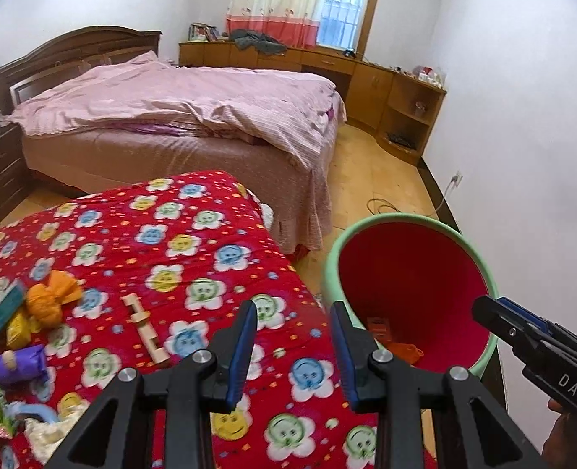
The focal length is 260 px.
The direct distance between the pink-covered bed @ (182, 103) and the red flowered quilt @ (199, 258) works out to 30.5 inches.
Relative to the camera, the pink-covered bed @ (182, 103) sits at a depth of 30.9 inches.
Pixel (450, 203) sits 55.7 inches from the camera.
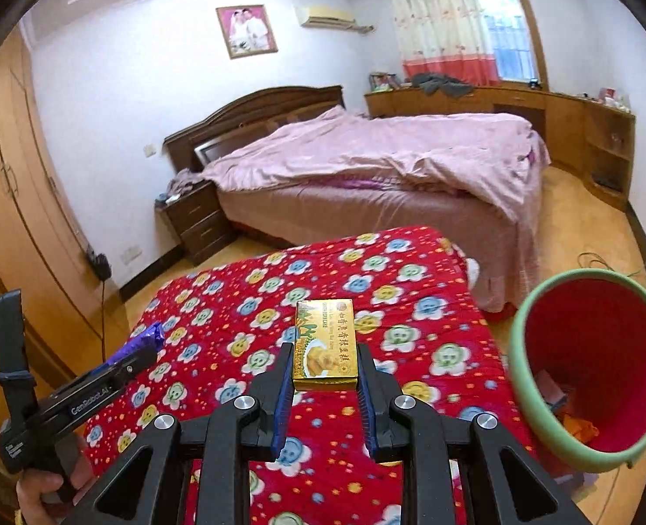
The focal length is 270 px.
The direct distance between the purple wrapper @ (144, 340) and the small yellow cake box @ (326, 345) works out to 7.2 inches.
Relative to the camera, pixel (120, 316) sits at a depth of 52.6 inches.
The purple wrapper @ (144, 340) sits 7.6 inches from the camera.
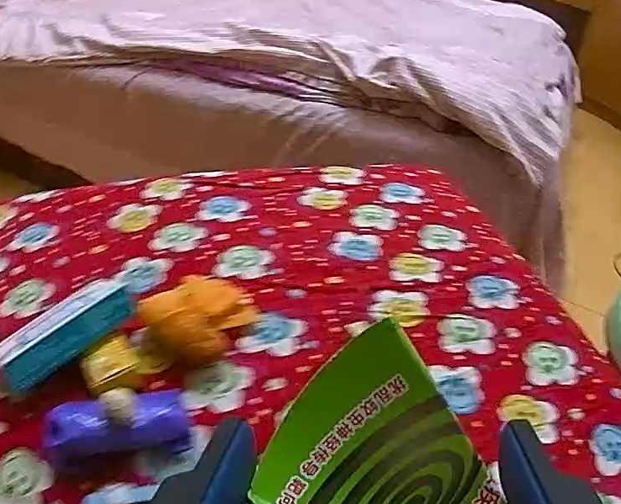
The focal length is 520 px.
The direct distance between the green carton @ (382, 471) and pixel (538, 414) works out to 8.0 inches.
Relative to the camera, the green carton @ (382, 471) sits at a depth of 4.2 inches.
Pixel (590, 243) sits 59.3 inches from the camera.
